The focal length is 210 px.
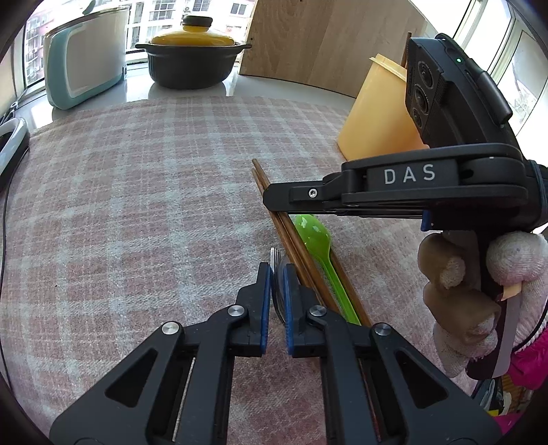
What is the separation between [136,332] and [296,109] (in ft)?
1.135

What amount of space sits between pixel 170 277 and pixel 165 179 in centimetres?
8.4

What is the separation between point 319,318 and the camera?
0.073m

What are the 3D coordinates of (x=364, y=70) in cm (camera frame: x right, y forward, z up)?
(24.9, 44.8, 40.6)

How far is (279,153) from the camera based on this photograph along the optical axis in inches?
8.71

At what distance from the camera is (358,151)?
233mm

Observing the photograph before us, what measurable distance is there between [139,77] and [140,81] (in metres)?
0.027

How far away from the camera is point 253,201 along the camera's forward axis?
172 mm

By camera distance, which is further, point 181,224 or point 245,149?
point 245,149

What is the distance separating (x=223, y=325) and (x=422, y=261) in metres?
0.105

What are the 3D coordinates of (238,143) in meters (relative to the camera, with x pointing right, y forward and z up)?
(-0.039, 0.212, 0.077)

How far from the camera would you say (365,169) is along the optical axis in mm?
78

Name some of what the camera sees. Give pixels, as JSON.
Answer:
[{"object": "fork", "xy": [275, 255]}]

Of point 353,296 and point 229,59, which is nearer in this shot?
point 353,296

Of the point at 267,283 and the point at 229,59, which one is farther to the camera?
the point at 229,59

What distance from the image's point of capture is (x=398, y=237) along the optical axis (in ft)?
0.666

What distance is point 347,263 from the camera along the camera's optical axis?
16.3cm

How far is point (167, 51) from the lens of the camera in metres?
0.193
